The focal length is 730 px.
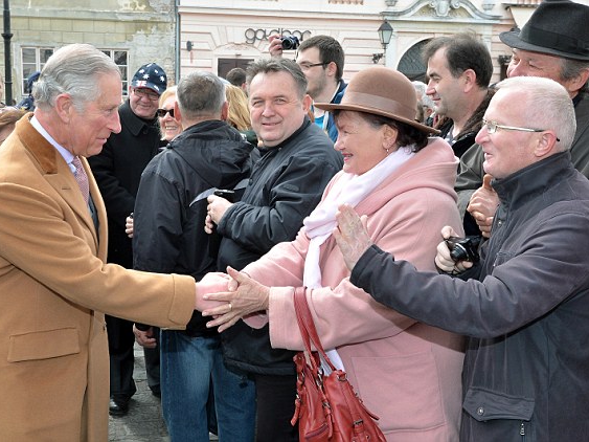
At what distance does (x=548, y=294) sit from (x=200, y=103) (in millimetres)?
2495

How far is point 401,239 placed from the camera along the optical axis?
107 inches

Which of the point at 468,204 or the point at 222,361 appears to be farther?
the point at 222,361

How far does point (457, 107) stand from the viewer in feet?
13.9

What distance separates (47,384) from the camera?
9.54 feet

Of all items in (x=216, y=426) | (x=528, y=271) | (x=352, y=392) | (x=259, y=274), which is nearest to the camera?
(x=528, y=271)

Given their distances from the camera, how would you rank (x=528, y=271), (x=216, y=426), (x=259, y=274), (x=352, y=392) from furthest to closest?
(x=216, y=426), (x=259, y=274), (x=352, y=392), (x=528, y=271)

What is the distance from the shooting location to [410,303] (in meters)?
2.28

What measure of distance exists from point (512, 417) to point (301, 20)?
22582 mm

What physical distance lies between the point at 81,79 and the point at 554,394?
2117 mm

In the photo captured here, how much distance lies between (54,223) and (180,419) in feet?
6.25

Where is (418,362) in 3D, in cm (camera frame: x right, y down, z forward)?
(47, 54, 278)

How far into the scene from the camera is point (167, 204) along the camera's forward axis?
13.2 feet

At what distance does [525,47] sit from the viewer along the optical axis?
3.45 m

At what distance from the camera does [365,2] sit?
24097mm

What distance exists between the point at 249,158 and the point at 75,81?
1.56m

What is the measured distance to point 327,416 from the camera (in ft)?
8.74

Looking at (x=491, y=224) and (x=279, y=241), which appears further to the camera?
(x=279, y=241)

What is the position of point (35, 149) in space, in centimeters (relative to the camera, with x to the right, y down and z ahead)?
(-103, -28, 289)

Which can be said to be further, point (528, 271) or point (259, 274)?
point (259, 274)

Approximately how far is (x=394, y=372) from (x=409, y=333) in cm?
16

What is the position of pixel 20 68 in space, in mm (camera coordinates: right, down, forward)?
(-8109, -4503, 21593)

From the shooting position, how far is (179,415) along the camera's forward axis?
4.29m
